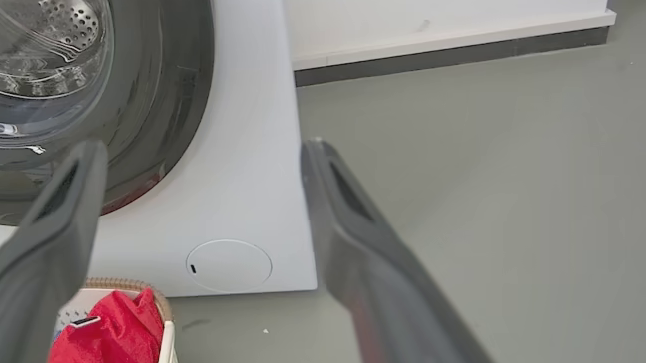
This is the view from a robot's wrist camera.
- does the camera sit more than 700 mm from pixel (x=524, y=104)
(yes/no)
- yes
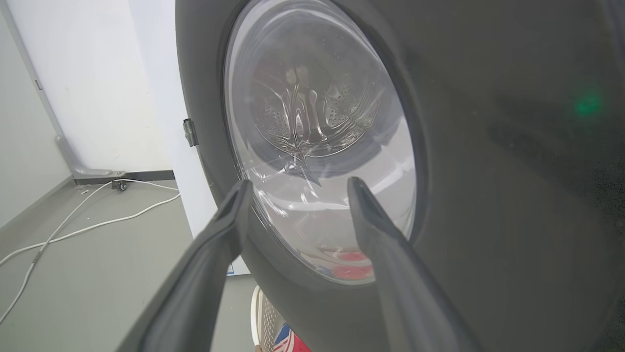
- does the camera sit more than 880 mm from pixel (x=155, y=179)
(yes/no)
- yes
